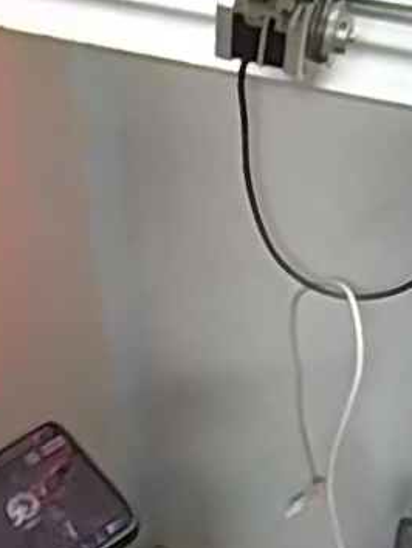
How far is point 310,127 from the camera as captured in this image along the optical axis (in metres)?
0.649

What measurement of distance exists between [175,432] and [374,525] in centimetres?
21.2

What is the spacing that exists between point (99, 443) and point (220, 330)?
0.941 feet

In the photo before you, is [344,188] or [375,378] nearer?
[344,188]

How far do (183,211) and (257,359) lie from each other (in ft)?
0.575

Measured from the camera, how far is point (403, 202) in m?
0.662

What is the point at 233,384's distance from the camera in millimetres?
914

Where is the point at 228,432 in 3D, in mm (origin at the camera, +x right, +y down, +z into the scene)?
(22, 151, 969)

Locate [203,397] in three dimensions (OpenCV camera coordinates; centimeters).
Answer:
(-0.2, 11.5, 94.8)

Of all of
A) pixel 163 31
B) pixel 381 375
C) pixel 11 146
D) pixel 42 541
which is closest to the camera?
pixel 42 541

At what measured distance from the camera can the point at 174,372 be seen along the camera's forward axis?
0.937 meters

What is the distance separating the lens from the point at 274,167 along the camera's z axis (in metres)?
0.688

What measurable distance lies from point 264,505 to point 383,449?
0.530ft

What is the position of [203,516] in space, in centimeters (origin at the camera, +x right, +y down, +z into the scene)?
(-0.2, 25.7, 108.7)

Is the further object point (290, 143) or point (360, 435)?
point (360, 435)

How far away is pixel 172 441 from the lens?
1.027 metres

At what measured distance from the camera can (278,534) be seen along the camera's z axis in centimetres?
104.8

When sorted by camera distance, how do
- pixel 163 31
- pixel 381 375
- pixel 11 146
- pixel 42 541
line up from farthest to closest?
pixel 11 146 → pixel 381 375 → pixel 163 31 → pixel 42 541

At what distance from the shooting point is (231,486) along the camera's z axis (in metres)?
1.030

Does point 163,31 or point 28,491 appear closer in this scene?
point 28,491

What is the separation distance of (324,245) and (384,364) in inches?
7.35

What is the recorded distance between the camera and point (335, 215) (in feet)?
2.283

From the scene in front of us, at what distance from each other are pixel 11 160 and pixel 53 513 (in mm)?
585
